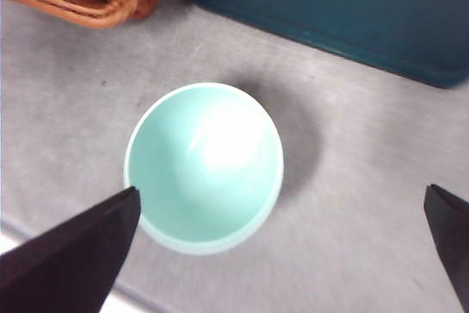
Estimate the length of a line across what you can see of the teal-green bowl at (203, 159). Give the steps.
Physical size ≈ 12.1 cm
Edges: (174, 91), (235, 245)
Size in the image = √((235 - 174)² + (245 - 91)²) = 166 px
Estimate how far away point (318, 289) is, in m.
0.301
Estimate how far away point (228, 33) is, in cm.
35.4
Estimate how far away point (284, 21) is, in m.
0.341
